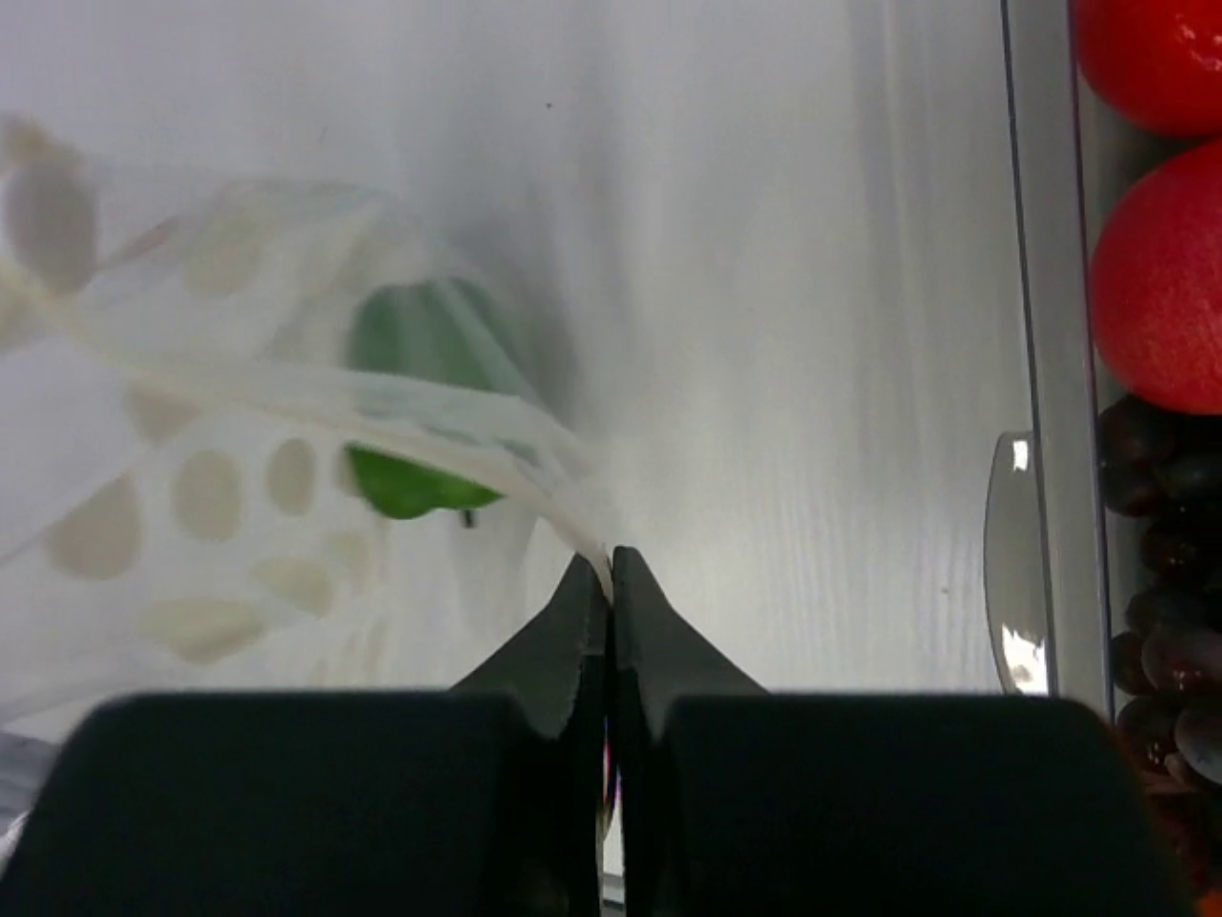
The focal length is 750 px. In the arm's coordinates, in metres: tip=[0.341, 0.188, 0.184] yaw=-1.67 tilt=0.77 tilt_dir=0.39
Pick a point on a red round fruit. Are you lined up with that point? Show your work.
Red round fruit: at (1156, 266)
Going straight down, the gripper lands at: (791, 434)
Gap right in the image ≈ 0.105 m
Gap up in the image ≈ 0.061 m
Image right, in the arm's axes = (cos(yaw), sin(yaw)) = (cos(-1.67), sin(-1.67)) = (-0.099, -0.995)
Image up, in the arm's axes = (-sin(yaw), cos(yaw)) = (0.995, -0.099)
Move = gap right * image right + gap up * image up = 0.105 * (-0.099, -0.995) + 0.061 * (0.995, -0.099) = (0.050, -0.111) m
Goal = tip + move = (0.341, 0.188) + (0.050, -0.111) = (0.391, 0.077) m
Distance to move = sqrt(0.050^2 + (-0.111)^2) = 0.122 m
Lined up (within 0.02 m)? 0.122 >= 0.02, so no
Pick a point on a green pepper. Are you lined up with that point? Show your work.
Green pepper: at (405, 333)
Going straight down, the gripper lands at: (791, 434)
Gap right in the image ≈ -0.175 m
Gap up in the image ≈ 0.040 m
Image right, in the arm's axes = (cos(yaw), sin(yaw)) = (cos(-1.67), sin(-1.67)) = (-0.099, -0.995)
Image up, in the arm's axes = (-sin(yaw), cos(yaw)) = (0.995, -0.099)
Move = gap right * image right + gap up * image up = -0.175 * (-0.099, -0.995) + 0.040 * (0.995, -0.099) = (0.057, 0.170) m
Goal = tip + move = (0.341, 0.188) + (0.057, 0.170) = (0.398, 0.358) m
Distance to move = sqrt(0.057^2 + 0.170^2) = 0.179 m
Lined up (within 0.02 m)? 0.179 >= 0.02, so no
